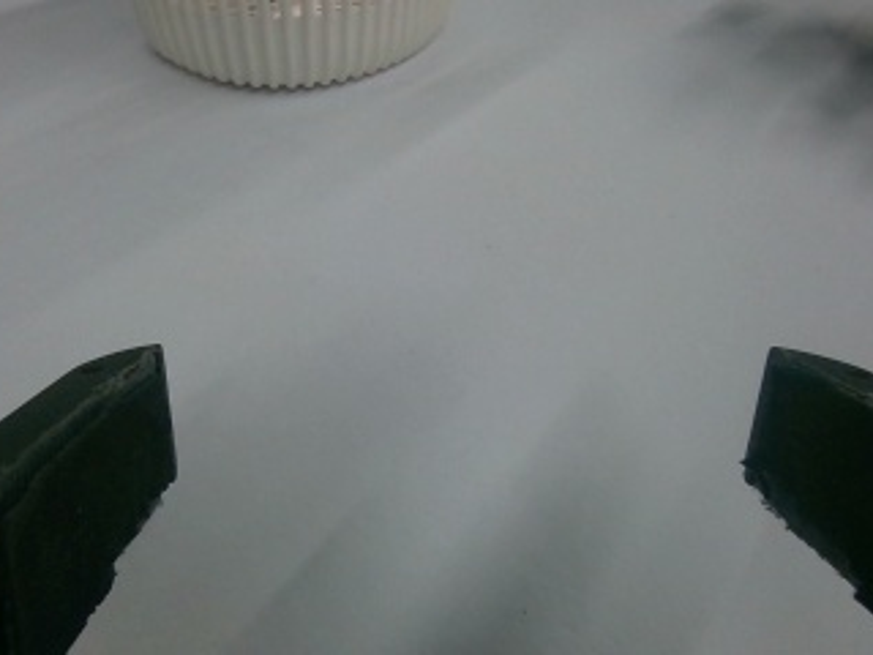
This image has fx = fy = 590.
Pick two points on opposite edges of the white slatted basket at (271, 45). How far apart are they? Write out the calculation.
Real size ≈ 11.6 cm
Opposite edges: (151, 43), (424, 43)
Size in the image = 424 − 151 = 273 px
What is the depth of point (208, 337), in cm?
16.6
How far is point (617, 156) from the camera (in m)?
0.238
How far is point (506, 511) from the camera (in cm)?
14.1
